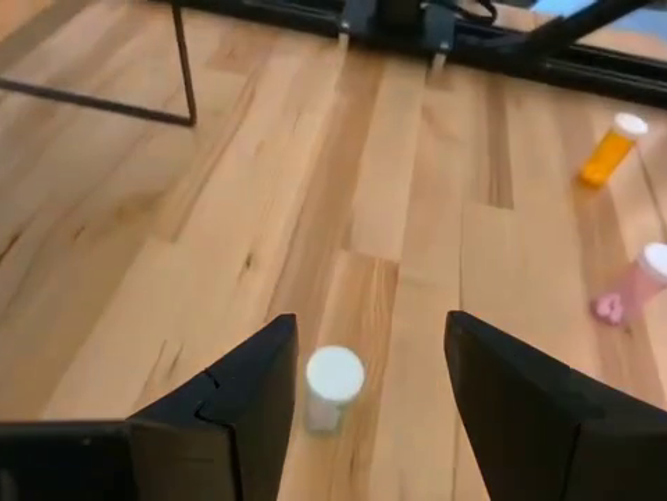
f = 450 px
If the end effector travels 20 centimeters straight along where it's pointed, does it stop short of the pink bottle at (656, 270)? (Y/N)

N

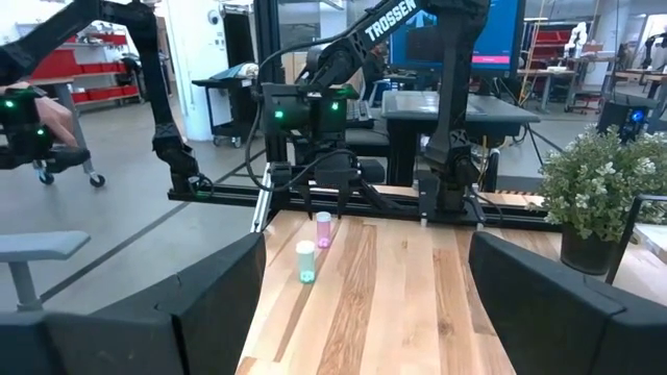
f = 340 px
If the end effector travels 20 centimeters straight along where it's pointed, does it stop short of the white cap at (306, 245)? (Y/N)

Y

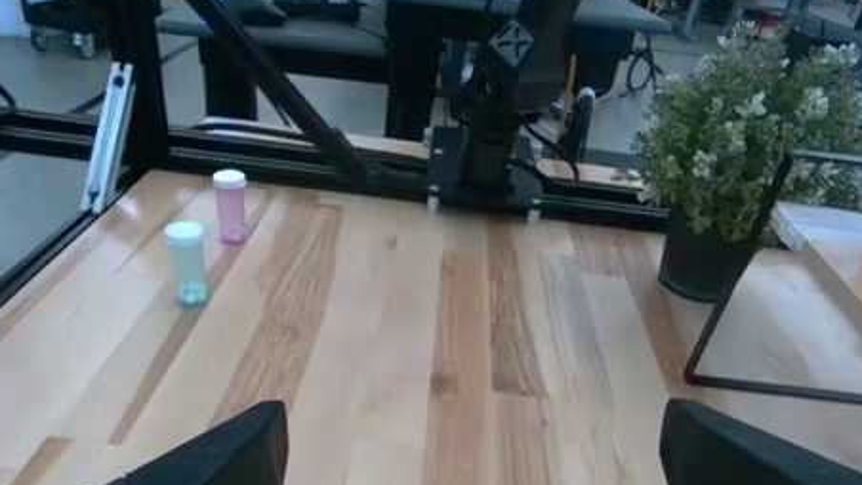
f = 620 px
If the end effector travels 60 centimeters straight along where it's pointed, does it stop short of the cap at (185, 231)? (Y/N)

N

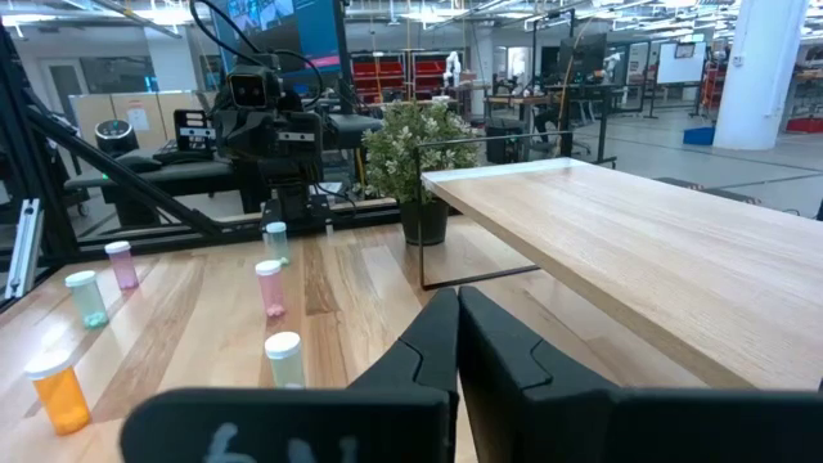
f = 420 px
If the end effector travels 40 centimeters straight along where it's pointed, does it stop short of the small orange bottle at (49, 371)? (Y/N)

N

